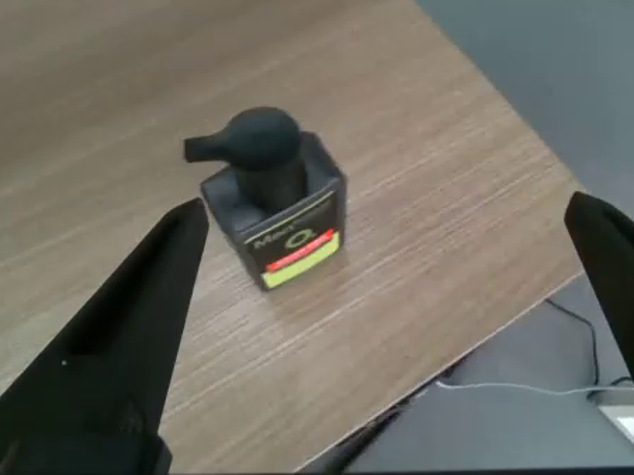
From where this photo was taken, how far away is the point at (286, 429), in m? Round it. 0.27 meters
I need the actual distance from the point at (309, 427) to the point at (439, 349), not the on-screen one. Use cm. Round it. 9 centimeters
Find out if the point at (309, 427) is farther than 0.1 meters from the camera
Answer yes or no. yes
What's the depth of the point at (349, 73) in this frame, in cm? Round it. 36 centimeters
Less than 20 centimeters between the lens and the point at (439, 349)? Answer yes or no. no
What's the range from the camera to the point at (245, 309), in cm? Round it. 30 centimeters
